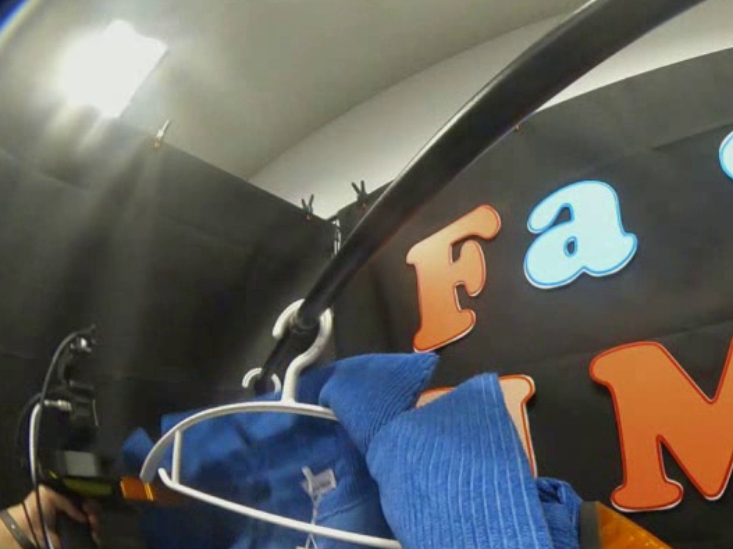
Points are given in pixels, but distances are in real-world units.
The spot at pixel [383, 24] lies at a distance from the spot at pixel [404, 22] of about 0.109 meters.
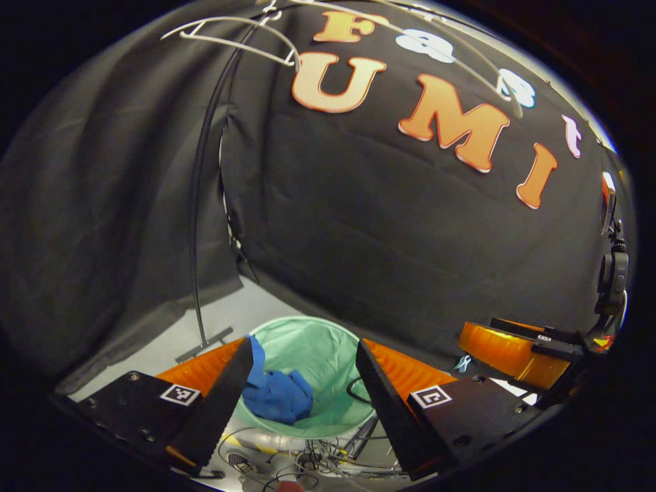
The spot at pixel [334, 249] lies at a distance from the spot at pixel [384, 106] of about 0.639 meters.
